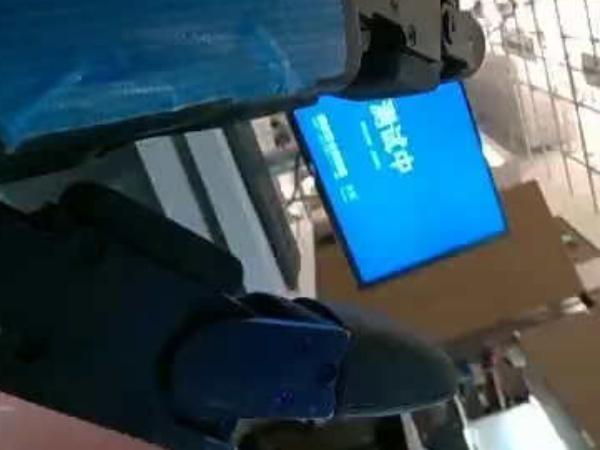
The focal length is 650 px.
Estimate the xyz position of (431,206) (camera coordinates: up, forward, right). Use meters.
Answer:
(0.038, 1.338, 0.274)

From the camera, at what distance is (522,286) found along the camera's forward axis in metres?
3.788

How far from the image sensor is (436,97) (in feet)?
4.161

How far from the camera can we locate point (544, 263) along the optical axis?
3.834 m

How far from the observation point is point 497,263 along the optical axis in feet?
12.711

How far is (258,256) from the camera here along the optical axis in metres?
1.175

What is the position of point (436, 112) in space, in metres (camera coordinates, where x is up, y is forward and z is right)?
(0.226, 1.278, 0.273)

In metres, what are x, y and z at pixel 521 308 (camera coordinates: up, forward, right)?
(-0.486, 3.732, 1.296)

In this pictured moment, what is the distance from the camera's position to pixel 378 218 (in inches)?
52.80

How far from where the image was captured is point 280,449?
9.959 ft

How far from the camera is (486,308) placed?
12.340 ft

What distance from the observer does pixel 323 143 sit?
1.286m
